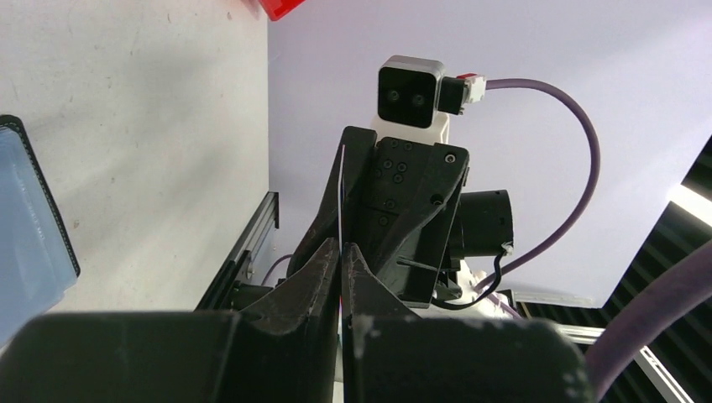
> I'd like the distance from the camera to point [274, 36].
1) 0.17 metres
2) 0.64 metres
3) 0.33 metres
2
> Could you estimate how much farther point [592, 218] is from the camera than point [653, 99]?
1) 0.13 metres
2) 0.06 metres
1
> Which one is deeper in the image, point [518, 54] or point [20, 279]?
1) point [518, 54]
2) point [20, 279]
1
> Point [191, 117]: less than 0.9 metres from camera?
1) Yes
2) No
1
> What's the depth of point [585, 39] in this frame?
1) 0.29 metres
2) 0.13 metres
3) 0.62 metres
4) 1.36 metres
3
> Measure the straight-line distance from point [191, 117] to point [585, 39].
1) 0.11 metres
2) 0.19 metres
3) 0.65 metres
4) 0.36 metres
3
> What is the true 3D distance from point [653, 99] to point [274, 36]?
1) 0.71 metres
2) 1.55 metres
1
